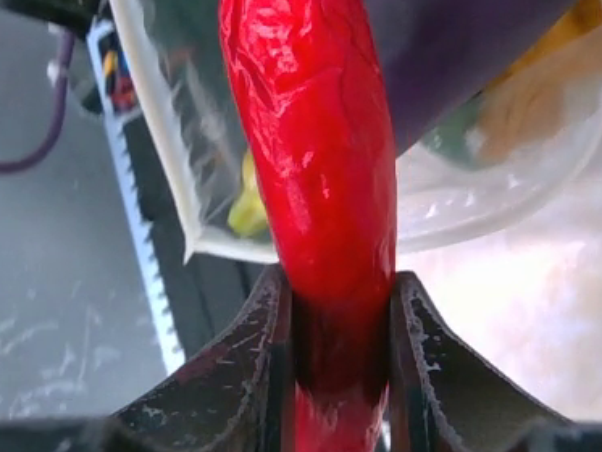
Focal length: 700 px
Compare the depth of pixel [557, 223] and pixel [104, 81]; which is closer to the camera?
pixel [557, 223]
How far into the scene is pixel [12, 281], counting from the camera? I need it in cm. No need to be exact.
47
How much is the distance from pixel [92, 128] to pixel [12, 281]? I need it in cm. No need to be exact.
12
Depth to pixel [297, 249], please. I need it in cm. No need to be exact.
12
